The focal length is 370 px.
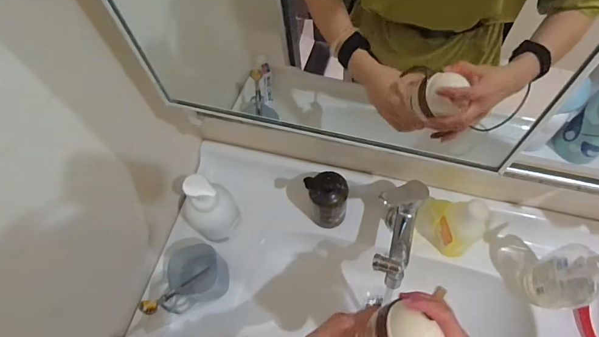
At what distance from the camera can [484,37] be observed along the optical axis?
70.6 centimetres

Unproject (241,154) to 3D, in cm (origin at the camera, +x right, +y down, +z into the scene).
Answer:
(-12.9, -3.1, 85.6)

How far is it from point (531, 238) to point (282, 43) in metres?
0.808

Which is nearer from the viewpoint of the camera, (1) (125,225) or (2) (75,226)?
(2) (75,226)

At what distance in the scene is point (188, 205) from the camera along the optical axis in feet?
1.996

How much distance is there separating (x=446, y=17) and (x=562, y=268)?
17.90 inches

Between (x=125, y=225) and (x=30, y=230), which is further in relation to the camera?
(x=125, y=225)

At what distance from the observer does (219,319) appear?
65.1 cm

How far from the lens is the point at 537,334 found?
0.582 metres

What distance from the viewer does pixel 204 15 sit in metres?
0.747

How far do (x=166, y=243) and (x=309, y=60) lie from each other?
122.8cm

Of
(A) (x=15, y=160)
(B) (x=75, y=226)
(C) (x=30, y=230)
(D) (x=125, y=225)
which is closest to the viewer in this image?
(A) (x=15, y=160)

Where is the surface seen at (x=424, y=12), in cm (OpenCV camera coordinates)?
(22.5, -27.9, 64.5)

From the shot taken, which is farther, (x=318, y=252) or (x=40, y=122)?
(x=318, y=252)

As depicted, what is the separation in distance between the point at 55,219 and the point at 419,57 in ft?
2.128

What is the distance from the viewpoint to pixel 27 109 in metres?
0.396

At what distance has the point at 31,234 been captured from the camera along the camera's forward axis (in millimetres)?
443

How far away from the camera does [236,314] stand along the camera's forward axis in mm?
659

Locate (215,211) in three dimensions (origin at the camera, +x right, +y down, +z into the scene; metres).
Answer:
(-0.133, 0.069, 0.607)

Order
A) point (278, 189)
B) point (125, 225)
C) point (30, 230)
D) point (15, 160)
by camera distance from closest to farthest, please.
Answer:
point (15, 160) < point (30, 230) < point (125, 225) < point (278, 189)

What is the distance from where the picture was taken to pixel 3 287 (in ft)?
1.409

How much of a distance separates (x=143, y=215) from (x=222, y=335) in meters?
0.242

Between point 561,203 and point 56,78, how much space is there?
0.784 metres
